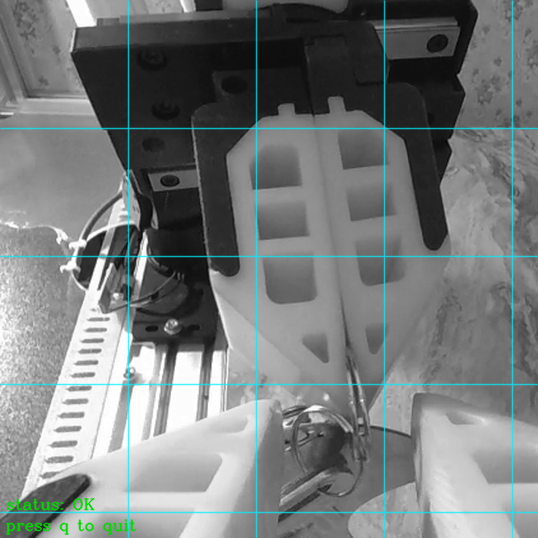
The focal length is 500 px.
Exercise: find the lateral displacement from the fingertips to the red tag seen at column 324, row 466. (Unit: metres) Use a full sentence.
Measured sideways from the fingers, the position of the red tag seen at column 324, row 466 is 0.005 metres left.
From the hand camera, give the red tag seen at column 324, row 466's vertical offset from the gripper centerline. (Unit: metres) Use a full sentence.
In the wrist camera image, the vertical offset of the red tag seen at column 324, row 466 from the gripper's pointing line is 0.025 metres down.
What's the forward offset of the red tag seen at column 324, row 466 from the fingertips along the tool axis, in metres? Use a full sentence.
Along the tool axis, the red tag seen at column 324, row 466 sits beyond the tool tip by 0.010 metres.
